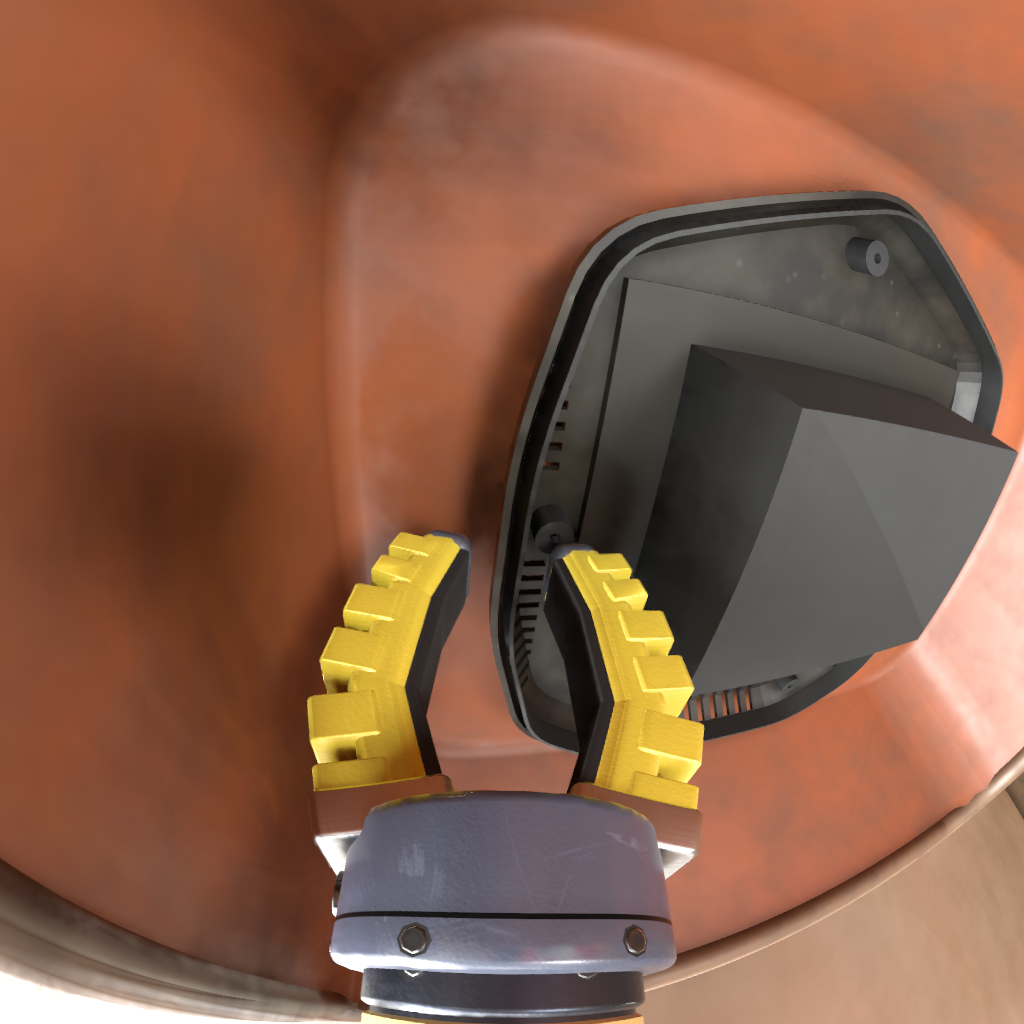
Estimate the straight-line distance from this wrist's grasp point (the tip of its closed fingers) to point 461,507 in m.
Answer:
0.037

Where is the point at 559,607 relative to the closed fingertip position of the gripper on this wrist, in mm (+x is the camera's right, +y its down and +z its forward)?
(13, 0, 0)

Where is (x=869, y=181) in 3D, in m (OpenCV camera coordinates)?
(0.114, -0.105, 0.100)

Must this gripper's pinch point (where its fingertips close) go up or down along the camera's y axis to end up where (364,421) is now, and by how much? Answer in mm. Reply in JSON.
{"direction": "up", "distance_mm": 48}

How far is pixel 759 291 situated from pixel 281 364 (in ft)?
0.399

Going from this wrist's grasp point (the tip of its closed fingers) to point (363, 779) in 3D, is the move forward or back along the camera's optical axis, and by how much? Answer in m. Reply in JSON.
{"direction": "back", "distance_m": 0.056}

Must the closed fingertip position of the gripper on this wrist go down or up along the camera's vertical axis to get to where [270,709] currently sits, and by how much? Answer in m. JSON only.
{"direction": "down", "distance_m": 0.019}

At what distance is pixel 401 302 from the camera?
0.110 metres

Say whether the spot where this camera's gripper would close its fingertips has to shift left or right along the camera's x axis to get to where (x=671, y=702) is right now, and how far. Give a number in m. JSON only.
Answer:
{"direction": "right", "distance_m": 0.033}

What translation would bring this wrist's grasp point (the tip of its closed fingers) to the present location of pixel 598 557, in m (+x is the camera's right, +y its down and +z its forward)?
(0.023, -0.012, 0.003)

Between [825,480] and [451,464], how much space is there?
9.6cm

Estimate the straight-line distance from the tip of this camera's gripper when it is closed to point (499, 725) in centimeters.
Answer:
11.6

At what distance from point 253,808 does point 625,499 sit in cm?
12.4

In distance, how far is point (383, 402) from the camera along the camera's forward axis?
4.84 inches

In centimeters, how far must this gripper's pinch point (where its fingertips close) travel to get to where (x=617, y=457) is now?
5.0

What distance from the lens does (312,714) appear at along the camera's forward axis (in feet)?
0.238

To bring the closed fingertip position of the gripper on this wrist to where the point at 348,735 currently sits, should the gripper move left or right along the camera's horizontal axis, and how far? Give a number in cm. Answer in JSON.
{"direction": "left", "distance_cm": 2.6}

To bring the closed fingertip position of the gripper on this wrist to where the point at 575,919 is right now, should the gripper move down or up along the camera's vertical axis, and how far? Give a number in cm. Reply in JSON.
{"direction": "down", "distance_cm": 2.1}

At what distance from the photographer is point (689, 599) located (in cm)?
12.0

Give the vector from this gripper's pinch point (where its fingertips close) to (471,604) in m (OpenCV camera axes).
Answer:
(-0.013, 0.008, 0.045)
